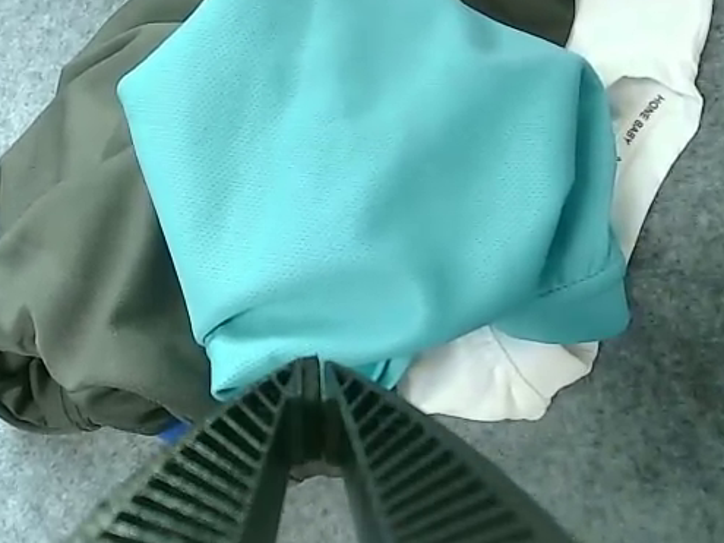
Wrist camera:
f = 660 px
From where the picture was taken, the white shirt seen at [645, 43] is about 0.280 metres away.
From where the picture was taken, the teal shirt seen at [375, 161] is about 0.198 metres away.
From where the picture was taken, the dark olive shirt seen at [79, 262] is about 0.234 metres away.
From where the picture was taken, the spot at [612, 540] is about 0.245 metres away.
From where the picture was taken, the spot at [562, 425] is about 0.260 metres away.
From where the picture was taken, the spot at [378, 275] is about 0.193 metres away.
